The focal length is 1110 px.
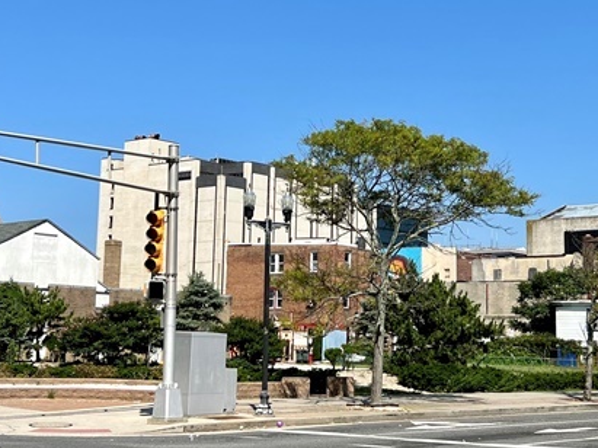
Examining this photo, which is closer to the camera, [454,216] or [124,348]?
[454,216]

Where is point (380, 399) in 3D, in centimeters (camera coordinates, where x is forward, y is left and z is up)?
(3523, -258, -550)

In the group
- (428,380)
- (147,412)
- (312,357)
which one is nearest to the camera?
(147,412)

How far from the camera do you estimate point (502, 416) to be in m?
33.9

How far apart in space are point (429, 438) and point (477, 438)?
3.57 ft

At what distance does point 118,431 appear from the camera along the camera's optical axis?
82.0 feet

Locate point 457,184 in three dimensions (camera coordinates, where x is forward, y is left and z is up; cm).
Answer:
(3563, -512, 129)

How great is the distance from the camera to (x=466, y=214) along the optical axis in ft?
120

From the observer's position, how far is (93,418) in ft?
93.0

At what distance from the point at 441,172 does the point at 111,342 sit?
15.5 meters

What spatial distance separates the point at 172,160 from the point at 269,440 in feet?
25.6

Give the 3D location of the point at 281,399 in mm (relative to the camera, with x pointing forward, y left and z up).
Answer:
(38044, 576, -5918)

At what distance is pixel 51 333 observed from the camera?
46.1 metres

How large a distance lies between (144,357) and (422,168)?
15.6 m

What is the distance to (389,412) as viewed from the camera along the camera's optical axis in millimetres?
32787

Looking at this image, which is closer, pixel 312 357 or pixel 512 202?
pixel 512 202

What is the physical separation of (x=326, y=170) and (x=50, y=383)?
40.3 ft

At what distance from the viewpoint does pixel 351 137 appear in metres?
34.9

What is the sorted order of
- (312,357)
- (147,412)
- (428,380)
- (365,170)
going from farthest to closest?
(312,357) > (428,380) > (365,170) > (147,412)

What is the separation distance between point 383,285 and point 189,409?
9.25 m

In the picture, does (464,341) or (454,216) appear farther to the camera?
(464,341)

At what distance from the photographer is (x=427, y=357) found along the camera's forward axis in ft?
151

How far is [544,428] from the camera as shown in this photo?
2799 centimetres
